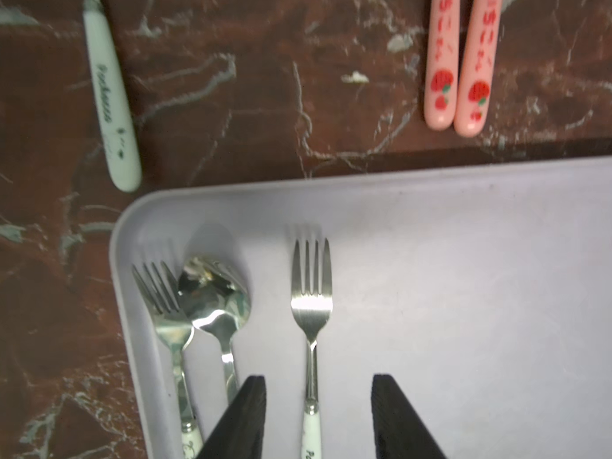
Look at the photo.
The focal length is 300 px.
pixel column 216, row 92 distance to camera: 155 millimetres
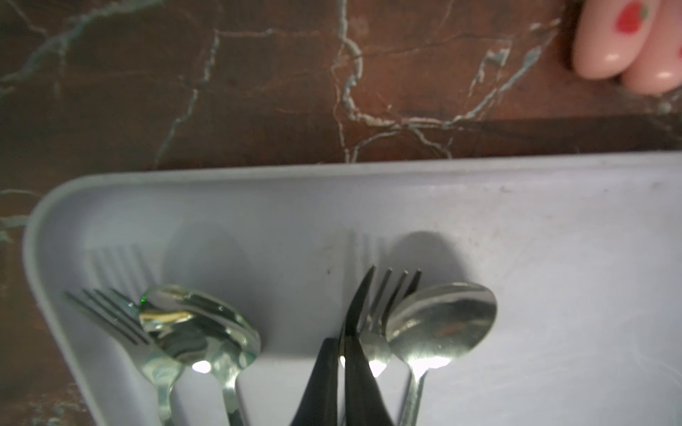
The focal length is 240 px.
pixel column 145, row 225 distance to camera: 84 millimetres
